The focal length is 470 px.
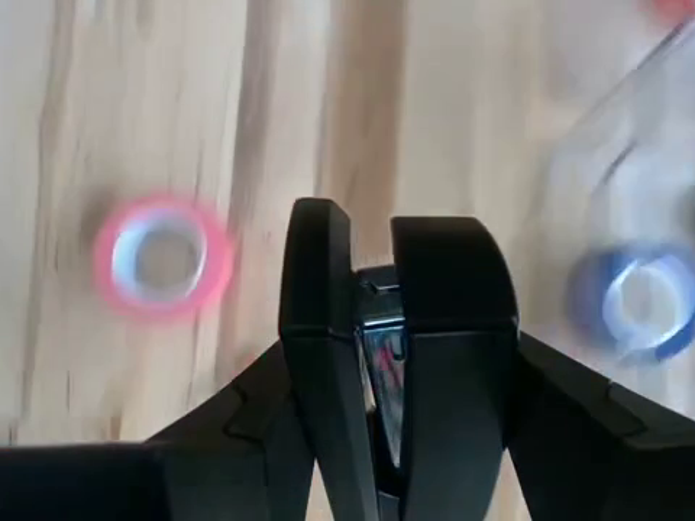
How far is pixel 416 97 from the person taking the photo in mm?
261

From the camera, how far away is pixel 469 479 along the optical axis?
0.09 meters

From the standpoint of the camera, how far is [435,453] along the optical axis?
0.09 meters

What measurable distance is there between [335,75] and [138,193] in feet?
0.40

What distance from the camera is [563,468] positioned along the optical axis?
0.07 meters

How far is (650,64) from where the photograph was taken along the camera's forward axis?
271 mm

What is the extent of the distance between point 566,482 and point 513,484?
0.700 ft

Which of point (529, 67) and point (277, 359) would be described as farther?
point (529, 67)

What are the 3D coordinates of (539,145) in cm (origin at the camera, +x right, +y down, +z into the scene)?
(11.1, -6.6, 26.4)

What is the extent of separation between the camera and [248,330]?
0.25m

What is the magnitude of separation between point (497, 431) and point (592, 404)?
0.02m

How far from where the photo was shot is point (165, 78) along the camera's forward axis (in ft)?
0.83

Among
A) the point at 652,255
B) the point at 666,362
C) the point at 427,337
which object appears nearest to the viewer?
the point at 427,337

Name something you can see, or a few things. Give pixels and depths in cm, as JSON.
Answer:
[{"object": "pink tape", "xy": [164, 259], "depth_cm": 24.8}]

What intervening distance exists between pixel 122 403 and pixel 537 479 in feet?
0.73

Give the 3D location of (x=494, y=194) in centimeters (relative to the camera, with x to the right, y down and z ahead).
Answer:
(8.3, -3.7, 26.1)

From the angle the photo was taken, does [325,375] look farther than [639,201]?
No

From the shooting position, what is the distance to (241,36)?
0.26 m
